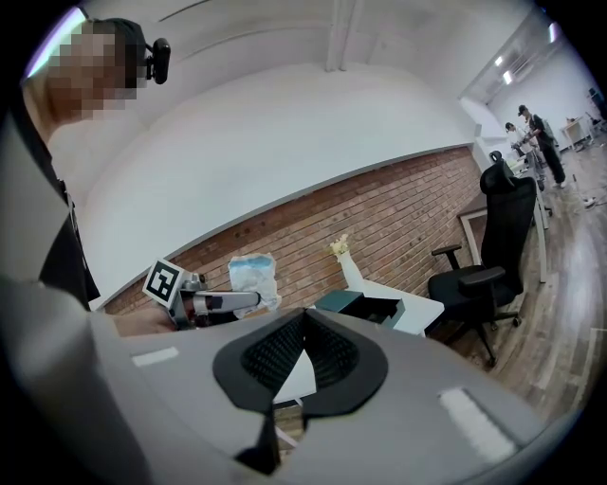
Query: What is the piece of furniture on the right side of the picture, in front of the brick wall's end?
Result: A black office chair
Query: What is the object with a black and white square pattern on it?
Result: It is a fiducial marker attached to a hand-held device.
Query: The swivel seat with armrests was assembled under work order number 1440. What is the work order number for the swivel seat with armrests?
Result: The work order number for the swivel seat is 1440.
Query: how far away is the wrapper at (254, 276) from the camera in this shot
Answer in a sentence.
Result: The wrapper at (254, 276) is at a depth of 23.8 centimetres.
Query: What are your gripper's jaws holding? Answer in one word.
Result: Nothing
